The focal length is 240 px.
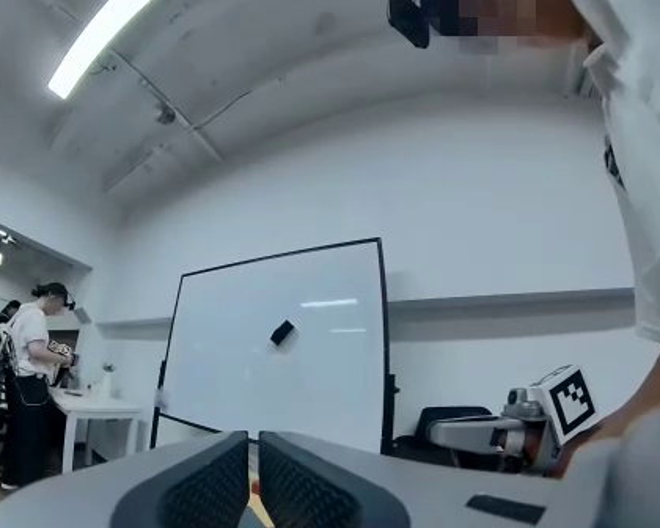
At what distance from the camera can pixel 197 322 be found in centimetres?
115.5

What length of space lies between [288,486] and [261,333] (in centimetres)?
104.1

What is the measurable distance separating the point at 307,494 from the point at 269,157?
2198mm

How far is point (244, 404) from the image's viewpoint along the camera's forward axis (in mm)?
882

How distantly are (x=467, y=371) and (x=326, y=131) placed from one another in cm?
189.6

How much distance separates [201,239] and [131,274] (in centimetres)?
101.9

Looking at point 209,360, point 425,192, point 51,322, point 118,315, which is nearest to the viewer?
point 209,360

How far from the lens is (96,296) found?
6.211ft

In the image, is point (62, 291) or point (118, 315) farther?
point (118, 315)

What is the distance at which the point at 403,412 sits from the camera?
3.261 feet

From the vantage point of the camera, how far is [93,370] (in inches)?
59.33

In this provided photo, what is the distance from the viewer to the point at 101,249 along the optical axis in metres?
2.10

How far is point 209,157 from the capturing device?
7.191 feet

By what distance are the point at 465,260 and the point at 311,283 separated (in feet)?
2.45

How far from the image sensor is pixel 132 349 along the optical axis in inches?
63.85

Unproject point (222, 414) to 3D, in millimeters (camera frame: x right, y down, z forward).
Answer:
(-475, 695, 876)

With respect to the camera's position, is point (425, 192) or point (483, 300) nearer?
point (483, 300)

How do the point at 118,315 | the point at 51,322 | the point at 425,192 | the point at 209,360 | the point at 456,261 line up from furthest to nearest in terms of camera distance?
the point at 51,322 → the point at 118,315 → the point at 425,192 → the point at 456,261 → the point at 209,360

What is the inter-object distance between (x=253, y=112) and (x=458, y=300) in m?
2.07

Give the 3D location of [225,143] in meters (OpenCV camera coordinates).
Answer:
(-0.934, -1.209, 2.104)

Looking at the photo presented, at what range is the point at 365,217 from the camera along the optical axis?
140.5cm

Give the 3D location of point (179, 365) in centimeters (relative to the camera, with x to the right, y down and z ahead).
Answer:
(-82.0, 55.2, 105.5)

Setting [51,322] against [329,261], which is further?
[51,322]
